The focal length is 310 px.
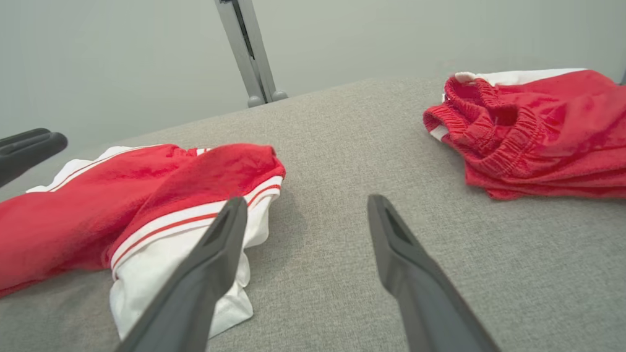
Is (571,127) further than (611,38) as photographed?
No

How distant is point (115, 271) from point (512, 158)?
0.290 meters

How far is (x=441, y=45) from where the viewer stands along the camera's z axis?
791 mm

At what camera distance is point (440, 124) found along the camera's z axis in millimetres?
296

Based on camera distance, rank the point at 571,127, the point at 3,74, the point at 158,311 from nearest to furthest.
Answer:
1. the point at 158,311
2. the point at 571,127
3. the point at 3,74

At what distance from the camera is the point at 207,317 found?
7.1 centimetres

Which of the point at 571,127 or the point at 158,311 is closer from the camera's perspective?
the point at 158,311

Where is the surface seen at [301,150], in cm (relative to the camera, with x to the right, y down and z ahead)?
(-1.3, -2.8, 32.9)

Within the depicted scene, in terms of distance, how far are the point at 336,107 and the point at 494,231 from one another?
23.9 centimetres

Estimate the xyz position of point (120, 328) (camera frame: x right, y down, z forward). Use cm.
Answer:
(-12.3, 9.8, 18.4)

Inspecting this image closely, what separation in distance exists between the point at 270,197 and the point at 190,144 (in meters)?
0.234

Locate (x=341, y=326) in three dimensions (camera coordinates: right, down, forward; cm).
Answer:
(1.7, 9.3, 18.7)

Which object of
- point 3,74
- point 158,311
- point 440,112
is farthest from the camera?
point 3,74

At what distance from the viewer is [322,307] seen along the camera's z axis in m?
0.197

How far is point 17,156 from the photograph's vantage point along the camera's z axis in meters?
0.148

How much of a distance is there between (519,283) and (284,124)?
28.8cm

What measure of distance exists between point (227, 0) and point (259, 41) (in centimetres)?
11.1

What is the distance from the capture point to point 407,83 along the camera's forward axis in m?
0.419

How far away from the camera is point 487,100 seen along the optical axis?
0.865 ft

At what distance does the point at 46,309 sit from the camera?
0.749 feet

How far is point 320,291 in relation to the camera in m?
0.205

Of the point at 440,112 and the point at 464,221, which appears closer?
the point at 464,221

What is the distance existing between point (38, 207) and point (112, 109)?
63.1 cm
